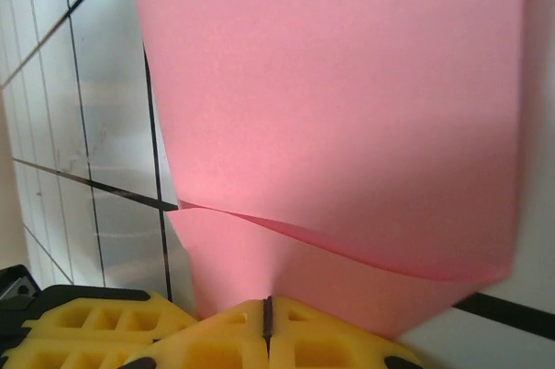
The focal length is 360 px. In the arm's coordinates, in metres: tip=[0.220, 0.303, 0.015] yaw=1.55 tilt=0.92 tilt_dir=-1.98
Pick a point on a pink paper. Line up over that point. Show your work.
Pink paper: pixel (338, 99)
Going straight down, the gripper lands at: (281, 314)
Gap right in the image ~ 0.019 m
Gap up in the image ~ 0.054 m
Image right, in the arm's axes = (cos(yaw), sin(yaw)) = (cos(1.55), sin(1.55)) = (0.021, 1.000)
Image up, in the arm's axes = (-sin(yaw), cos(yaw)) = (-1.000, 0.021)
Move = gap right * image right + gap up * image up = 0.019 * (0.021, 1.000) + 0.054 * (-1.000, 0.021) = (-0.054, 0.020) m
New position = tip + move = (0.220, 0.303) + (-0.054, 0.020) = (0.166, 0.323) m
Distance to move = sqrt((-0.054)**2 + 0.020**2) = 0.058 m
Lined up already (within 0.02 m)? 0.058 >= 0.02, so no
